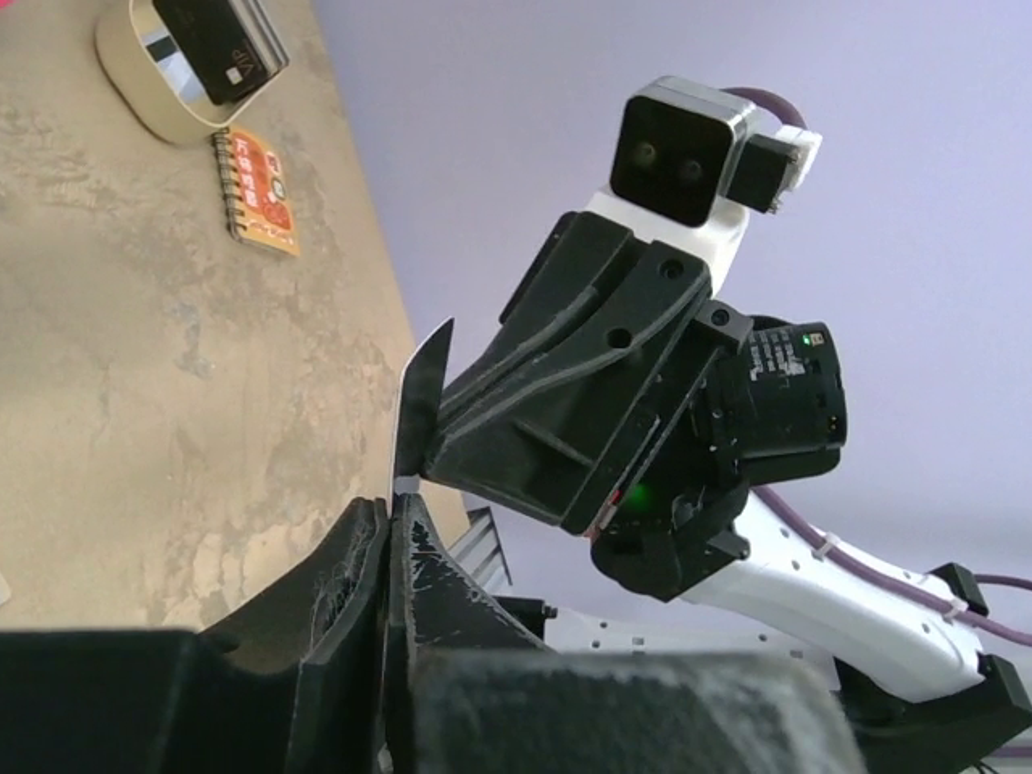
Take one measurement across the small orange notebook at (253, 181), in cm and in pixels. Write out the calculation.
Real span ≈ 10.1 cm
Opposite edges: (245, 131), (265, 245)
Span in the image = √((265 - 245)² + (245 - 131)²) = 116 px
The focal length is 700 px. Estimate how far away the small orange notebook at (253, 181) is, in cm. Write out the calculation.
Distance from the camera = focal length × real span / span in the image = 700 × 10.1 / 116 = 60.9 cm
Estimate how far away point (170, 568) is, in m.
0.424
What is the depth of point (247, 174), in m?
0.573
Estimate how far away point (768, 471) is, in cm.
31.5
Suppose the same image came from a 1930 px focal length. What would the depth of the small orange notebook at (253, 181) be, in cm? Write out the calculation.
Distance from the camera = focal length × real span / span in the image = 1930 × 10.1 / 116 = 168.0 cm
